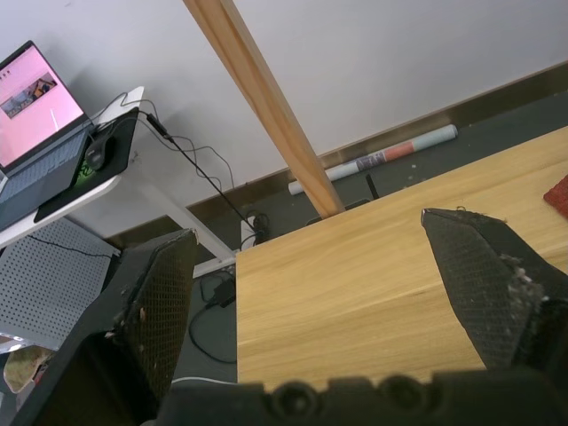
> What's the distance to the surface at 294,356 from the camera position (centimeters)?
From the viewpoint of this photo, the surface at 294,356 is 32 cm away.
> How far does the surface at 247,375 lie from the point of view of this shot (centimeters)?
The distance from the camera to the surface at 247,375 is 33 cm.
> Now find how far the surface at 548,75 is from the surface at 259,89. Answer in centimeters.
The distance of the surface at 259,89 from the surface at 548,75 is about 119 cm.
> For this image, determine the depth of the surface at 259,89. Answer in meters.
The z-distance from the camera to the surface at 259,89 is 0.25 m.
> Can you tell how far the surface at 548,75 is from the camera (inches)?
Measured from the camera, the surface at 548,75 is 42 in away.
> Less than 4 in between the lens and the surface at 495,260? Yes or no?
yes
